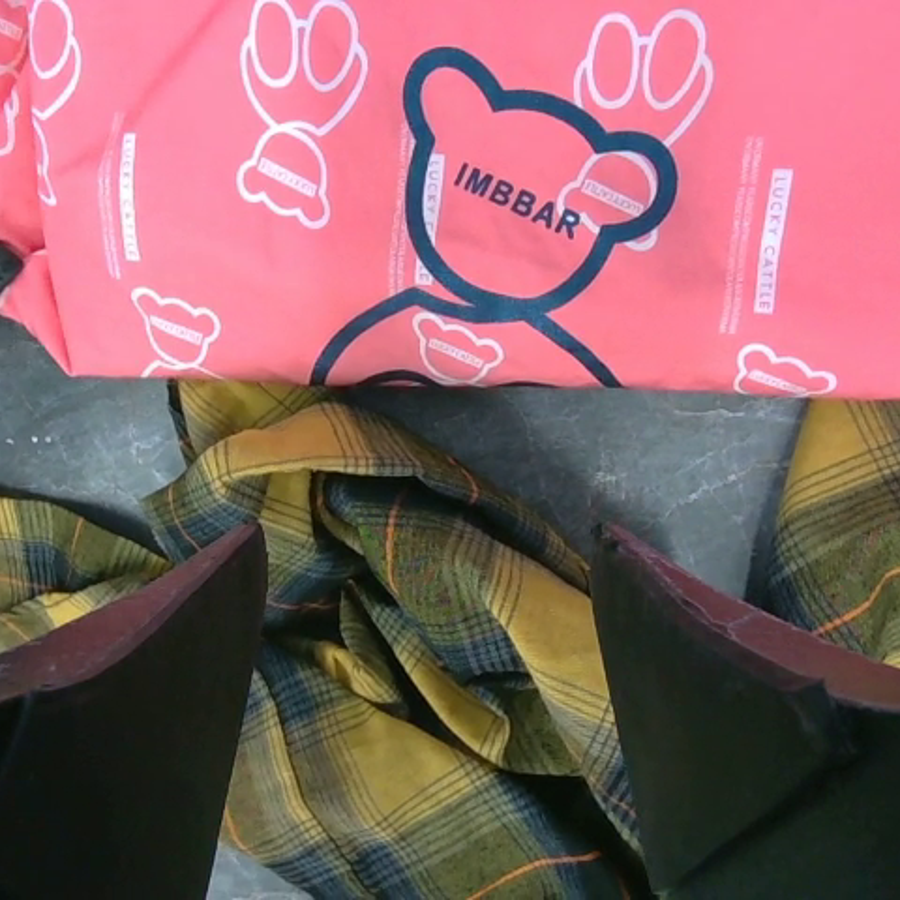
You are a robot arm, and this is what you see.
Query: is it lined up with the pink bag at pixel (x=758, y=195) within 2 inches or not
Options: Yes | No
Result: No
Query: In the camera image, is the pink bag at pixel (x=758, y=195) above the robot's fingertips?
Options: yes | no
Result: yes
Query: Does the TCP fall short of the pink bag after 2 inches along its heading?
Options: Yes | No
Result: Yes
